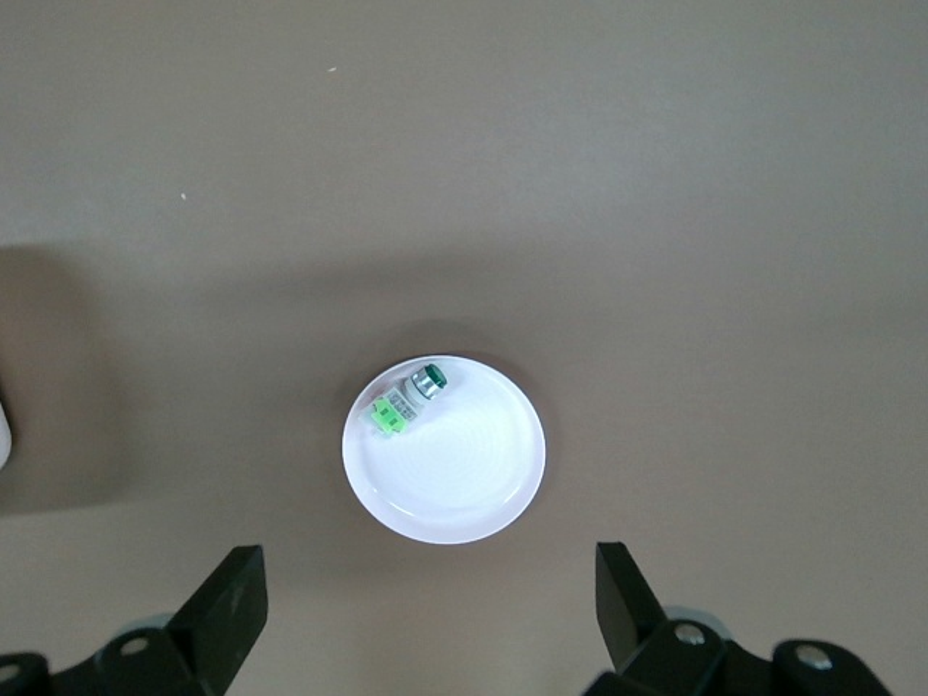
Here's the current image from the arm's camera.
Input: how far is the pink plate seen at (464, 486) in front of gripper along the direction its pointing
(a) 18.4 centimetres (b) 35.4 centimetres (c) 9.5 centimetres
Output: b
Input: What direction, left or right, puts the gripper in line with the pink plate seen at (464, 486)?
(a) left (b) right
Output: b
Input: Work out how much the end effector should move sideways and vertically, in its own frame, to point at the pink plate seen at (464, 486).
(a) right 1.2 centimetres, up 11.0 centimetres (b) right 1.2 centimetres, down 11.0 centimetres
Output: b
